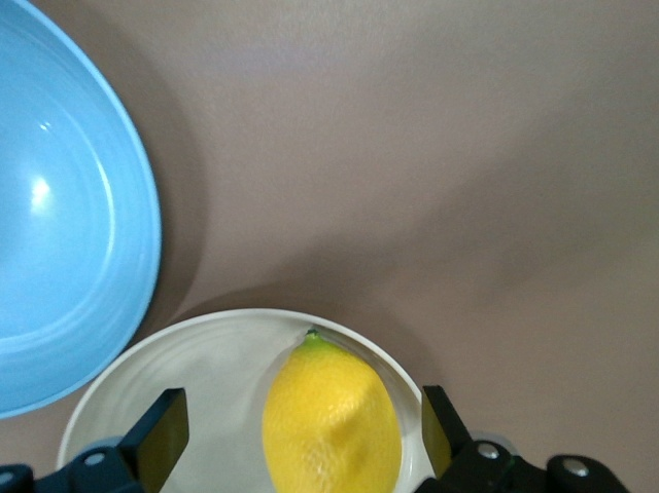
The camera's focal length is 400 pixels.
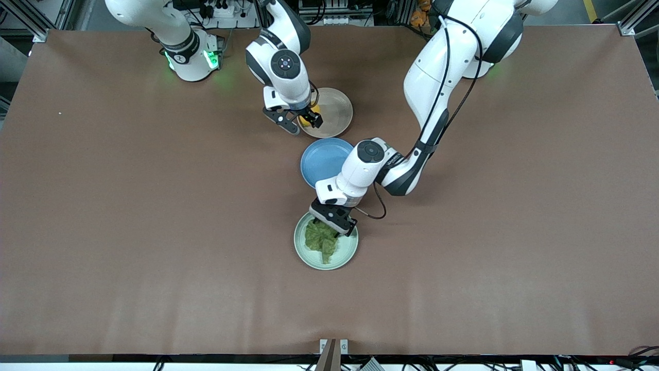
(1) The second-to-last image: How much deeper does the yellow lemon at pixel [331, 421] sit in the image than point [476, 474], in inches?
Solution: About 2.5 inches.
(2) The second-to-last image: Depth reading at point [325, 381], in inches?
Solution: Roughly 6.6 inches.
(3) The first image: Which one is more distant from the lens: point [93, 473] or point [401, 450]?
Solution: My answer is point [401, 450].
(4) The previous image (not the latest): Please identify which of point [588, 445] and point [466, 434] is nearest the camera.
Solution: Point [466, 434], it seems.
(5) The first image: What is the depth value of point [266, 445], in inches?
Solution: Estimated at 6.8 inches.
